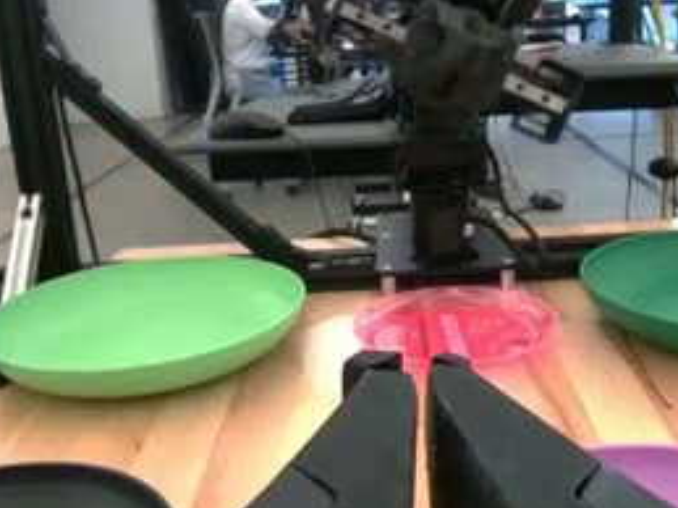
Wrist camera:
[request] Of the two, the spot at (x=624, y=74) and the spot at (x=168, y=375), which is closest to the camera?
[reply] Pretty sure it's the spot at (x=168, y=375).
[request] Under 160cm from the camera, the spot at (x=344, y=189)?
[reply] yes
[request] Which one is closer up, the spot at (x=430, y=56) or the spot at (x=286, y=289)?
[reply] The spot at (x=430, y=56), it seems.
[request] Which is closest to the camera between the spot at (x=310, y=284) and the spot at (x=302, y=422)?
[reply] That's the spot at (x=302, y=422).
